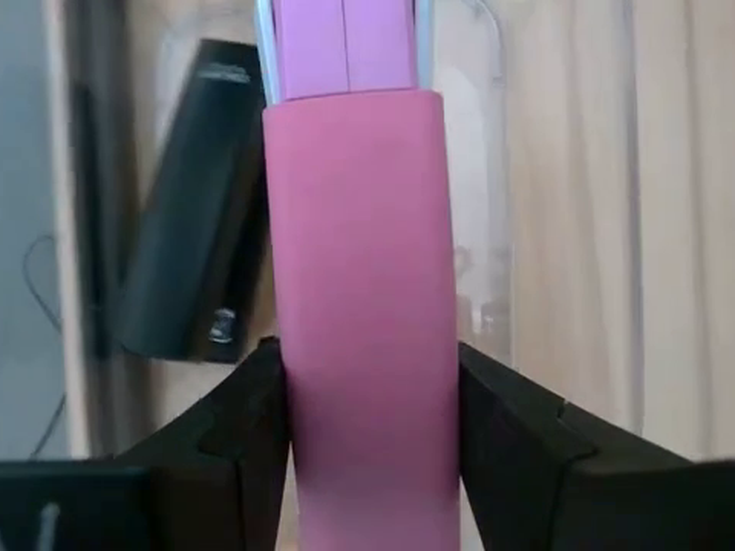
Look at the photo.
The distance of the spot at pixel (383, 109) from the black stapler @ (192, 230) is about 92 mm.
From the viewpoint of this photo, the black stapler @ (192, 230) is 155 mm away.
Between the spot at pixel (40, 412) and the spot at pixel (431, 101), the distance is 205 mm.
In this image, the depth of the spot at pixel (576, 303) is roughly 195 mm.
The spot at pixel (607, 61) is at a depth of 195 mm.
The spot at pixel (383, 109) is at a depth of 85 mm.
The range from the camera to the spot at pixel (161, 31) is 208 mm.
